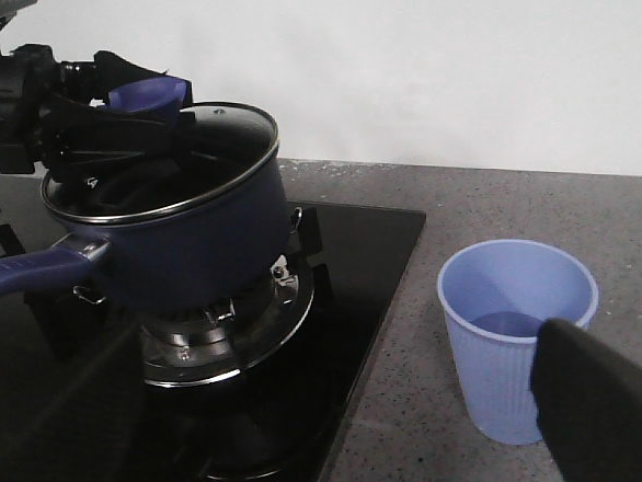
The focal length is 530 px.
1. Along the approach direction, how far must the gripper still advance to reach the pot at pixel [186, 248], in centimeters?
19.4 centimeters.
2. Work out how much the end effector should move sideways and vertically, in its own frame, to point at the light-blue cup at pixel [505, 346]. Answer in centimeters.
Right: 7.9 centimeters, down: 8.0 centimeters.
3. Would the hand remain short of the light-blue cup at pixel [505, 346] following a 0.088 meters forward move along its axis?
Yes.
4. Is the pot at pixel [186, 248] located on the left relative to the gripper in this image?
Yes.
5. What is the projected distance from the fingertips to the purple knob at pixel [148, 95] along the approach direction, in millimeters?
261 millimeters.
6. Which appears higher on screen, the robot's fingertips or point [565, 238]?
Point [565, 238].
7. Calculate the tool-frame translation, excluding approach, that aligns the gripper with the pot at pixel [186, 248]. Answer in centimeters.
Left: 9.2 centimeters, down: 5.9 centimeters.
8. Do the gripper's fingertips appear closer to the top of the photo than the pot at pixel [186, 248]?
No.
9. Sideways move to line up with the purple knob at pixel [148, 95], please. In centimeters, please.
Left: 12.6 centimeters.
